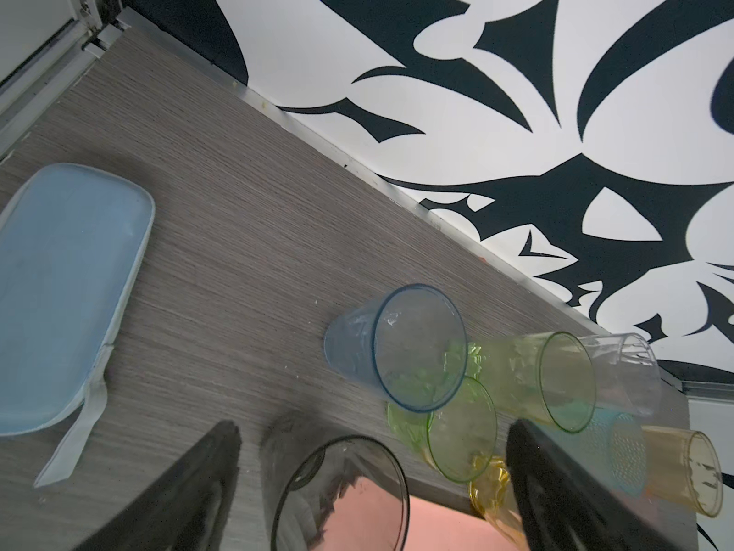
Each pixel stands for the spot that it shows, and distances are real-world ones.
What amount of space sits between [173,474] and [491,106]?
345 millimetres

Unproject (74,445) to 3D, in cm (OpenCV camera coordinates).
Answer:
(-20.6, 11.1, 22.5)

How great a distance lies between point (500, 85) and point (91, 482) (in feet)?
1.49

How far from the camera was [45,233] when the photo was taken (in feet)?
0.71

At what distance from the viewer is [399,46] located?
276 millimetres

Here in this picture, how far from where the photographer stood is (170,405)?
26.6 centimetres

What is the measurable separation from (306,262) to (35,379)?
215 mm

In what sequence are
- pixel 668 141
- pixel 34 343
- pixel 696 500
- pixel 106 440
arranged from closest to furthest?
pixel 34 343
pixel 106 440
pixel 668 141
pixel 696 500

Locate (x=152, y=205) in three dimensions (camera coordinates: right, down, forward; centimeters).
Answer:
(-17.8, -5.5, 25.6)

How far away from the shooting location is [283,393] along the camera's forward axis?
0.31 meters

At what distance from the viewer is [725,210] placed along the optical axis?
31.5 centimetres

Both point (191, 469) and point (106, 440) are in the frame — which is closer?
point (191, 469)

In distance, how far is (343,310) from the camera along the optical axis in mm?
350

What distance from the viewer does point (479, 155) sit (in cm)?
35.1

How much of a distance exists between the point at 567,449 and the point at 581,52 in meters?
0.40

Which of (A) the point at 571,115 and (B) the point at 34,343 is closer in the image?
(B) the point at 34,343

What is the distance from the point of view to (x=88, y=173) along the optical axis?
235 millimetres
